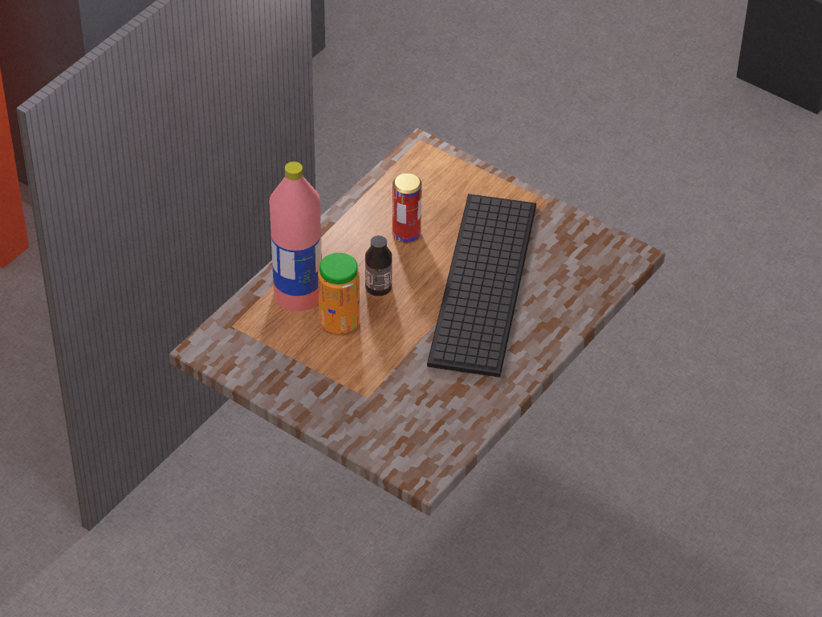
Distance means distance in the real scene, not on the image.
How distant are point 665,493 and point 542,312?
78.9 centimetres

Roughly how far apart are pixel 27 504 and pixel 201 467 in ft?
1.202

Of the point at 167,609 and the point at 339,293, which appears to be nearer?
the point at 339,293

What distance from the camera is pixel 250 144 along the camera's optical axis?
4.359 m

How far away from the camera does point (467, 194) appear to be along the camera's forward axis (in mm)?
4189

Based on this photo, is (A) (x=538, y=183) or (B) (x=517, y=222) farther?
(A) (x=538, y=183)

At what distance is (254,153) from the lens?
4385mm

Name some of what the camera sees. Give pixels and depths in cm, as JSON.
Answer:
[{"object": "can", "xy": [406, 207], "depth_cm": 402.6}, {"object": "bottle", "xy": [295, 240], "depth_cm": 384.6}]

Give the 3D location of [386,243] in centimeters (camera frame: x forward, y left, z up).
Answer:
(393.4, 4.3, 11.6)

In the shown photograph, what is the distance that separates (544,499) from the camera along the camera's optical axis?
459.6 centimetres

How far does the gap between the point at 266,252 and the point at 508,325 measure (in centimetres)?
83.8

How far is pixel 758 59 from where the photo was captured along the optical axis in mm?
5425

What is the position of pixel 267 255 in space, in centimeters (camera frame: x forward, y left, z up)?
(462.4, 29.8, 11.1)

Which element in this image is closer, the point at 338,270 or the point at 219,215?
the point at 338,270

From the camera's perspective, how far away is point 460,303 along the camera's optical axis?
3.972 m

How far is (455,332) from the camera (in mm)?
3924

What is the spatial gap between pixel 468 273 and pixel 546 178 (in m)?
1.275

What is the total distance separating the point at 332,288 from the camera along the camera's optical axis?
3.850 metres
